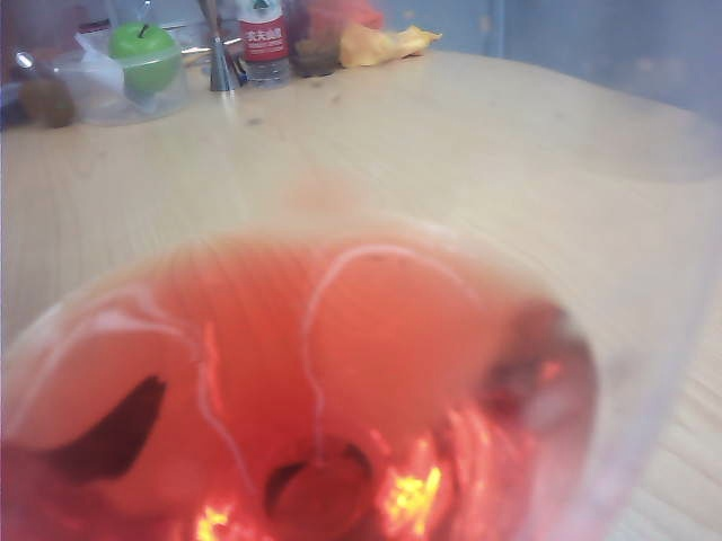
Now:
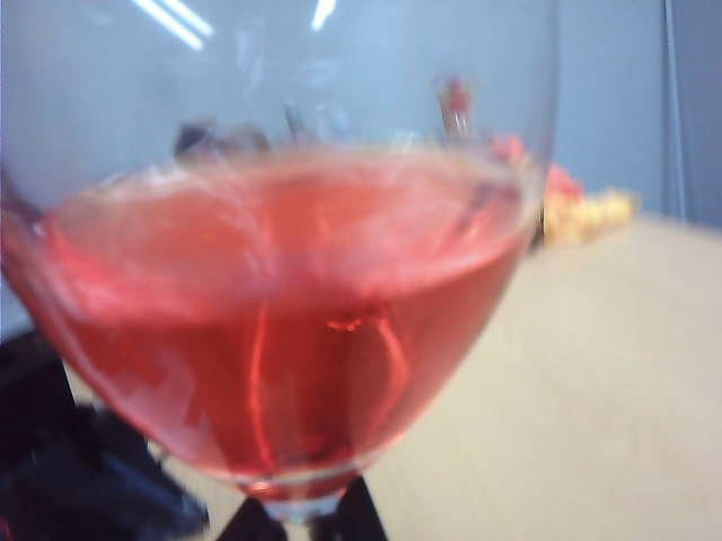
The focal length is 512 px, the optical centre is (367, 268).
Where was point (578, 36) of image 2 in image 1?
out of view
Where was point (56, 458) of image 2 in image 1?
out of view
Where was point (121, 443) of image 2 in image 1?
out of view
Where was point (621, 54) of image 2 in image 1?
out of view
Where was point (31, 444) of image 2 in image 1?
out of view
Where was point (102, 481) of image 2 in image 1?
out of view
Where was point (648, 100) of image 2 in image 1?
out of view
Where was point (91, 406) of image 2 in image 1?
out of view
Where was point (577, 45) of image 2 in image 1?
out of view
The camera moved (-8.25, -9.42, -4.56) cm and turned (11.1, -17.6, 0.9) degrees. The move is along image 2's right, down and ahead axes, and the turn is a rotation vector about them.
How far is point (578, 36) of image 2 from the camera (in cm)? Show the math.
Same point in image 1: out of view, so can't triangulate
Depth by eye ≈ 154.6 cm
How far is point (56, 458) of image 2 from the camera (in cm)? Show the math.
Same point in image 1: out of view, so can't triangulate
Depth by eye ≈ 25.4 cm
